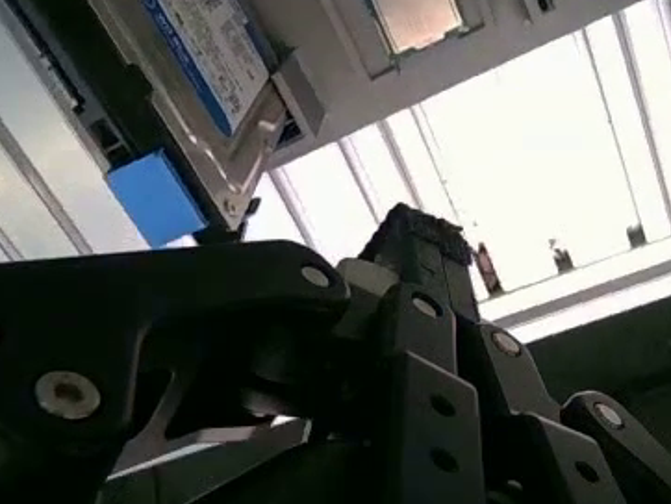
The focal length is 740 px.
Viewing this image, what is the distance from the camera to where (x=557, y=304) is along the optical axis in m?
0.406

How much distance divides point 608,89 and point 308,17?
146 millimetres

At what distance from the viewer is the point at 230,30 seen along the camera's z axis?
295 mm

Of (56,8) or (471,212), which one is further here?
(471,212)

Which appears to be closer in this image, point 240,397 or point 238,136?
point 240,397

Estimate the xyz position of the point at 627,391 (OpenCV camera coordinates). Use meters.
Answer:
(0.580, 0.277, 1.414)

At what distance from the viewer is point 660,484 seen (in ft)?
0.345

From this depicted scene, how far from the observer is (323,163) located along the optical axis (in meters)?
0.378

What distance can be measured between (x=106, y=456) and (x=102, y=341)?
1.5 cm

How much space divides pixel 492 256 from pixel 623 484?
0.957 ft

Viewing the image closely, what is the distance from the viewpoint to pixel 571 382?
141.5 centimetres

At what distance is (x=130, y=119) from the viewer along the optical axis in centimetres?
21.1

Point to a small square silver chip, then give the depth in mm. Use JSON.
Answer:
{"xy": [417, 6], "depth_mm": 319}

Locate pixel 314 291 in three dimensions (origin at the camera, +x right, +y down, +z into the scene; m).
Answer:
(-0.003, 0.006, 0.112)

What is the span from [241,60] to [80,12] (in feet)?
0.327

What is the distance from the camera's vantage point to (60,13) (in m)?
0.199

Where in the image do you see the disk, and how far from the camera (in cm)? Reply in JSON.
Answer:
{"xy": [160, 21], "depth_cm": 23.3}

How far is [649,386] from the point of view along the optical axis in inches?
55.23

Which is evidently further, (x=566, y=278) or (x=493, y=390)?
(x=566, y=278)
